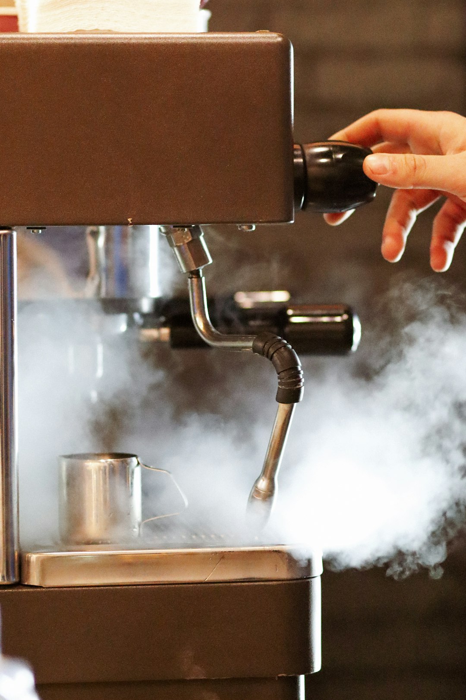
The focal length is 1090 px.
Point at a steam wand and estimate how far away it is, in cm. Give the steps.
Location: (254, 344)
Edge pixels: (191, 228), (271, 512)
Apparent size = sqrt((271 - 191)**2 + (512 - 228)**2) = 295 px
True size ~ 18.8 cm
Depth = focal length * true size / apparent size = 1090 * 18.8 / 295 = 69.5 cm
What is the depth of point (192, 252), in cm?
69.2
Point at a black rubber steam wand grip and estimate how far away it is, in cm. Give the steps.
Location: (282, 366)
Edge pixels: (266, 332), (299, 401)
Apparent size = sqrt((299 - 266)**2 + (401 - 332)**2) = 76 px
True size ~ 4.8 cm
Depth = focal length * true size / apparent size = 1090 * 4.8 / 76 = 68.8 cm
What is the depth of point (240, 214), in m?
0.65
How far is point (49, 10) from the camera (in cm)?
67.7
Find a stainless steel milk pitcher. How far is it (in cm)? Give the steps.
Location: (105, 498)
Edge pixels: (58, 501), (181, 493)
Apparent size = sqrt((181 - 58)**2 + (501 - 493)**2) = 123 px
True size ~ 8.0 cm
Depth = focal length * true size / apparent size = 1090 * 8.0 / 123 = 70.9 cm
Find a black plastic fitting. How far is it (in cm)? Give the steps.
Location: (331, 177)
Edge pixels: (294, 171), (376, 185)
Apparent size = sqrt((376 - 294)**2 + (185 - 171)**2) = 83 px
True size ~ 5.2 cm
Depth = focal length * true size / apparent size = 1090 * 5.2 / 83 = 68.3 cm
